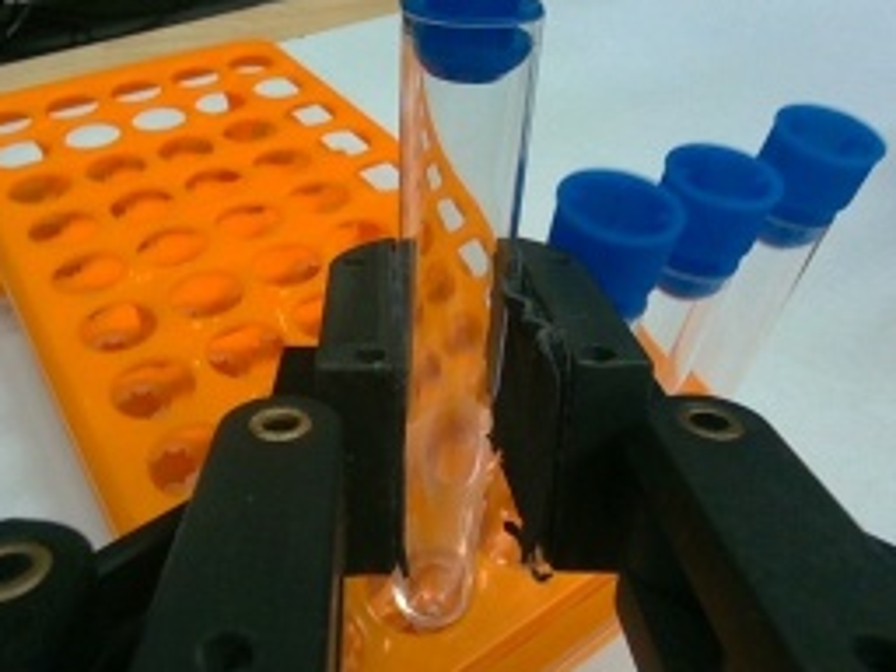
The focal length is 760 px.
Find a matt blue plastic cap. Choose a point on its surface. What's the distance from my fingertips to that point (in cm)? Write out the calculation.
Where the fingertips would meet: pixel (443, 331), depth ≈ 11.4 cm
Matt blue plastic cap: pixel (824, 148), depth ≈ 11.4 cm
Forward = object depth − fingertip depth = 11.4 − 11.4 = 0.0 cm
Right of the fingertips ≈ 5.8 cm
Down from the fingertips ≈ -2.8 cm
Straight-line distance = √(forward² + right² + down²) = √(0.0² + 5.8² + (-2.8)²) = 6.4 cm
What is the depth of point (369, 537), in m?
0.084
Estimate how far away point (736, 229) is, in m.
0.106
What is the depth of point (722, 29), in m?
0.451
